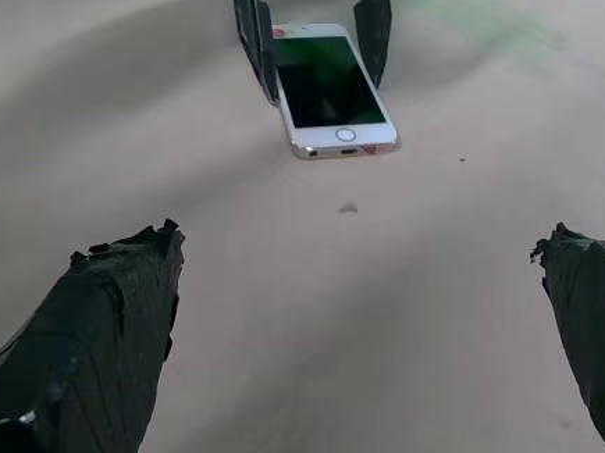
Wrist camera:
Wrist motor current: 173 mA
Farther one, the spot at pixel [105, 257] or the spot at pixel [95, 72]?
spot at pixel [95, 72]

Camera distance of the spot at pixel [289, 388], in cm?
19.4

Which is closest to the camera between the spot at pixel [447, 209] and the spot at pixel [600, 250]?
spot at pixel [600, 250]

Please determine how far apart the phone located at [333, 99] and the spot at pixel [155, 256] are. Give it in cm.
21.4

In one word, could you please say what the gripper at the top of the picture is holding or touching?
Phone

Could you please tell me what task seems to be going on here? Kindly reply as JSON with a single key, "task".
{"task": "picking up or placing a phone"}

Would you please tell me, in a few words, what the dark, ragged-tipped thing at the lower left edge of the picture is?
A black gripper finger

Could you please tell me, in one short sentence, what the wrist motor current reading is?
The wrist motor current is 173 mA.

